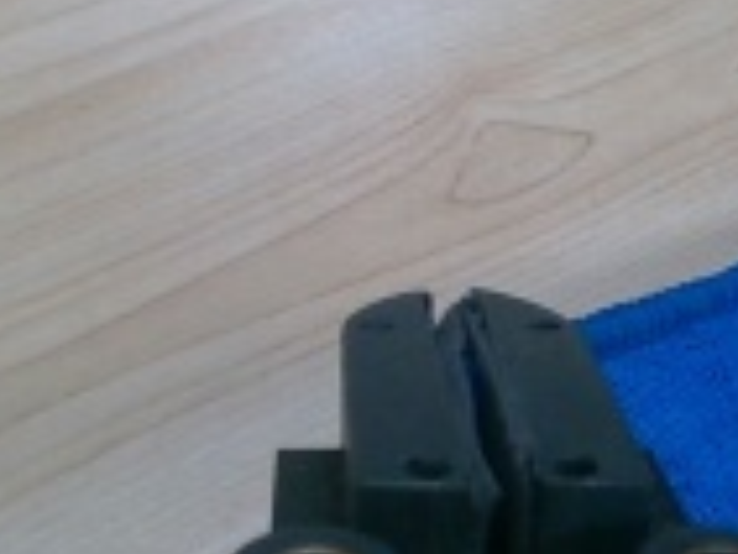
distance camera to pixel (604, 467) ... 8.1 cm.
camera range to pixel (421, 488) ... 8.0 cm.
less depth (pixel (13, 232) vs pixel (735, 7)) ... Pixel (13, 232).
